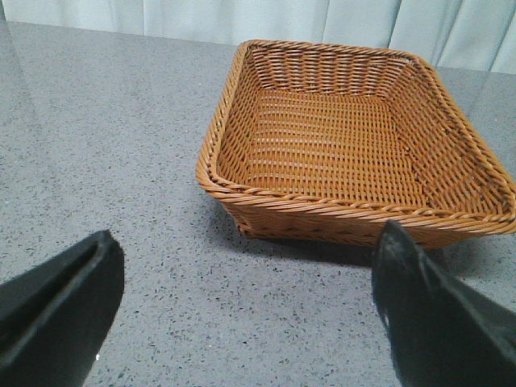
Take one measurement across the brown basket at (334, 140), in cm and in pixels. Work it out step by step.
Actual size ≈ 24.2 cm
Opposite edges: (207, 134), (494, 155)
Size in the image = √((494 − 207)² + (155 − 134)²) = 288 px
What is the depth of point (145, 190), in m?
0.367
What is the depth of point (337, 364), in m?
0.248
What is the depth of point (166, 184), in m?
0.377
